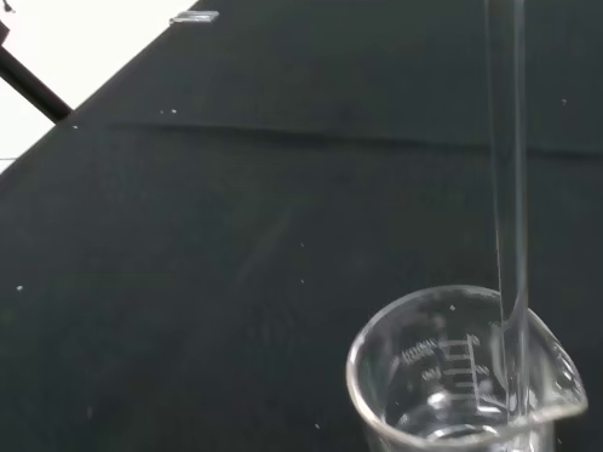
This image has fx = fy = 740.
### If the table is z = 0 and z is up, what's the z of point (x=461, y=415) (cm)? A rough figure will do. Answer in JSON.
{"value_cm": 3}

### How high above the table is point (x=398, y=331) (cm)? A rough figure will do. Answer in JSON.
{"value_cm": 9}

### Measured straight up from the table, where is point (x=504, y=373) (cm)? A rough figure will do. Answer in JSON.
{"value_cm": 6}

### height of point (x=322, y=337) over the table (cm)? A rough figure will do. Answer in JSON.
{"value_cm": 0}

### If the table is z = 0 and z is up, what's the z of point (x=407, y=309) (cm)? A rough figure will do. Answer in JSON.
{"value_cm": 9}

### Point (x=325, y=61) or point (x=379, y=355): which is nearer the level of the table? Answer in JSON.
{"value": "point (x=325, y=61)"}

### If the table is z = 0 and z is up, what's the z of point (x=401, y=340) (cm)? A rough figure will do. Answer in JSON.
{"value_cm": 8}

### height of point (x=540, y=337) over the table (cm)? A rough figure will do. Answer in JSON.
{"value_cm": 9}

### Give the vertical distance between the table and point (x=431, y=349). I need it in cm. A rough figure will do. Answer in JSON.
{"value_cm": 7}

